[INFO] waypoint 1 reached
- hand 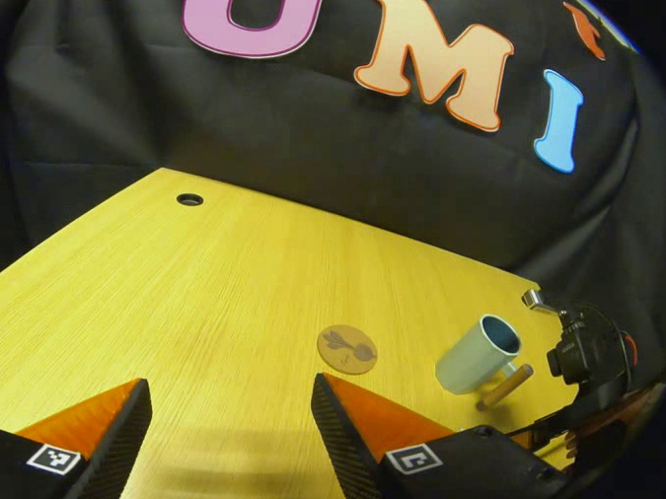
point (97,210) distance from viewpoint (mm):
403
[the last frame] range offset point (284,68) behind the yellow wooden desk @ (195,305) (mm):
174
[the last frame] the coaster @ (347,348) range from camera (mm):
369
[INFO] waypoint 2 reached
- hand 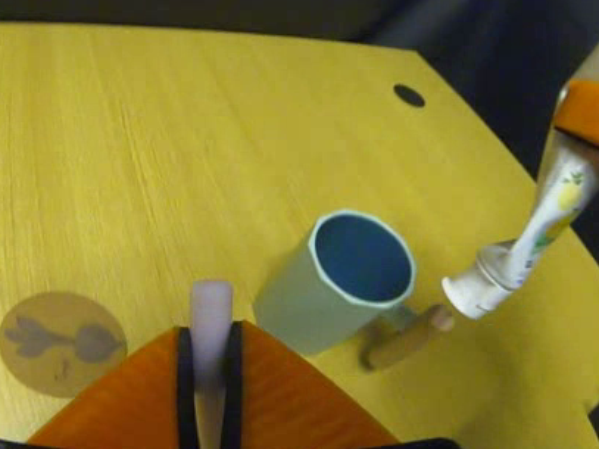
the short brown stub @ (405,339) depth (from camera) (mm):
307
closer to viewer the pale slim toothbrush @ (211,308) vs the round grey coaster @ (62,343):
pale slim toothbrush
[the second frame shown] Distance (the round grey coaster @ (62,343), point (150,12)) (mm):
459
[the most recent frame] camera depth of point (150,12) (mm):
505
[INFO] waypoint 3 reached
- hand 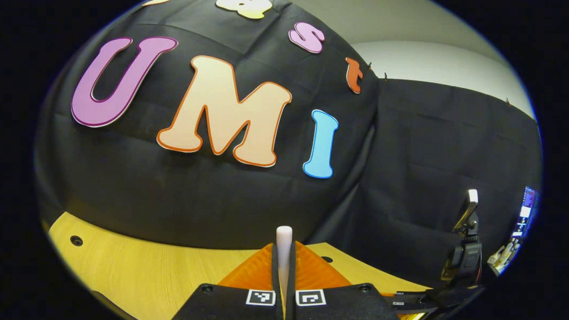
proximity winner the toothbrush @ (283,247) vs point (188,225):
toothbrush @ (283,247)
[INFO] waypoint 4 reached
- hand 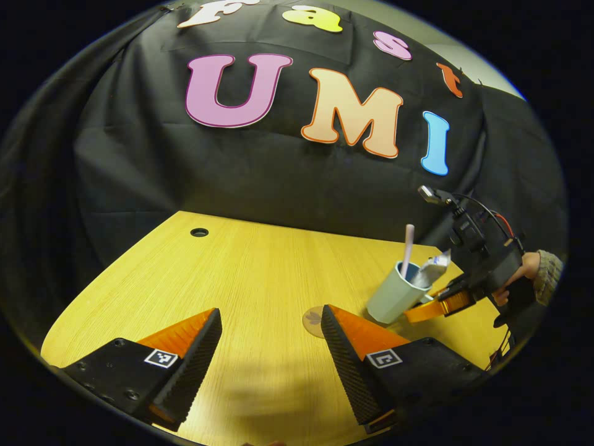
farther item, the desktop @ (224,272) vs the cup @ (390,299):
desktop
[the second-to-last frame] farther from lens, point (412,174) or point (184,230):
point (412,174)
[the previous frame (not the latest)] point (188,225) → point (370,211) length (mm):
849
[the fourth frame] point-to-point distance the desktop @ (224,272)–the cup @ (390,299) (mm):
318
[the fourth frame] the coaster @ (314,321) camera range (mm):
304
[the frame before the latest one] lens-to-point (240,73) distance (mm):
444
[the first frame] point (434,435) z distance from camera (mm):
90
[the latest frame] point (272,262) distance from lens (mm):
454
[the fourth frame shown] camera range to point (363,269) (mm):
513
